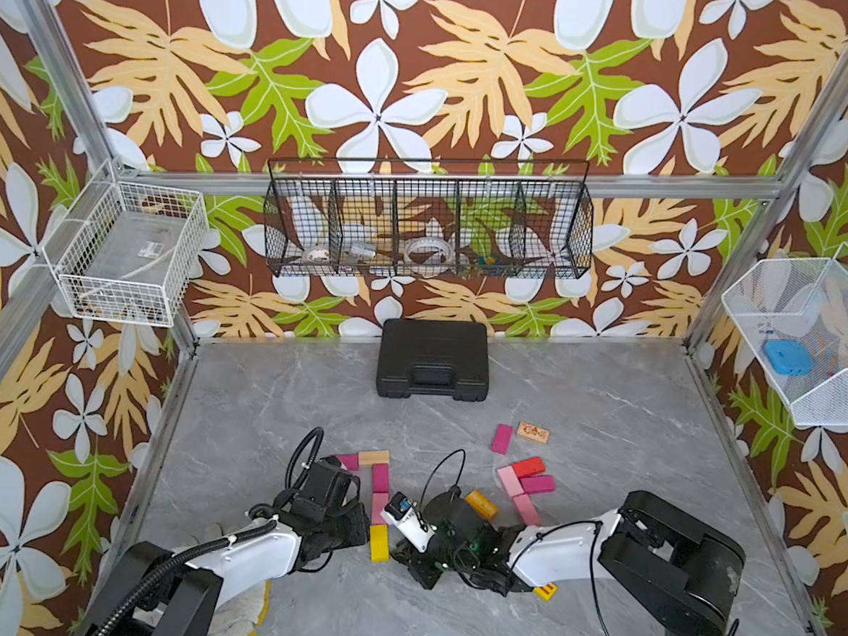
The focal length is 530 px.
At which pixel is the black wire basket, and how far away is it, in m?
(352, 216), 0.989 m
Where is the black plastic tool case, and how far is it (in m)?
(463, 345), 1.169 m
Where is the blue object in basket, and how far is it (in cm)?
(784, 358), 83.7 cm
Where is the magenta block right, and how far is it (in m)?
(530, 484), 1.002 m
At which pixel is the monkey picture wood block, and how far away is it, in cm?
(527, 430), 105.9 cm
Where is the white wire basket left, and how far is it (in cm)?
(120, 252), 86.4 cm
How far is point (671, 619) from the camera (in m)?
0.499
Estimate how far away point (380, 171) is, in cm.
94.7
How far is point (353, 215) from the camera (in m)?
0.985
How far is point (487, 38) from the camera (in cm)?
77.9
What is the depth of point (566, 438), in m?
1.065
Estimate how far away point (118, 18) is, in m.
0.763
